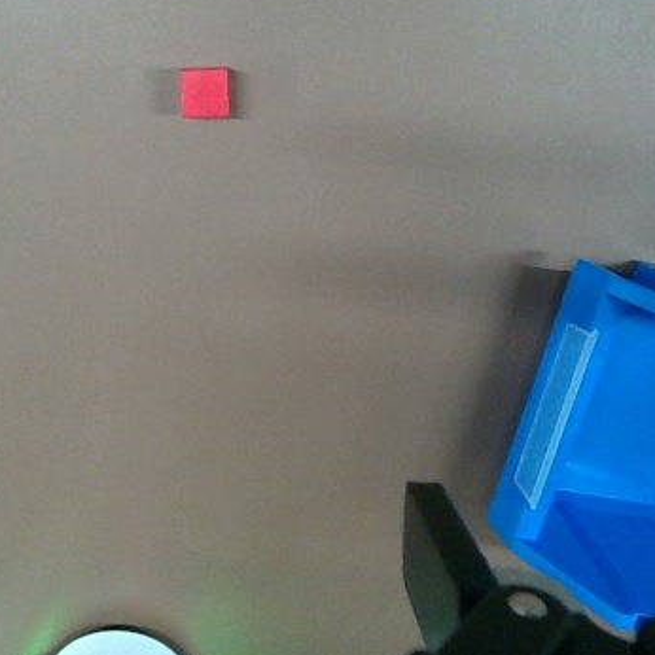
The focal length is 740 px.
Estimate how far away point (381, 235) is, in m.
0.589
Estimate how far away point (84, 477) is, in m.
0.654
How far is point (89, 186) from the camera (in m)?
0.580
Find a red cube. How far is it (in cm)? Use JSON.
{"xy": [203, 84], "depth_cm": 53.7}
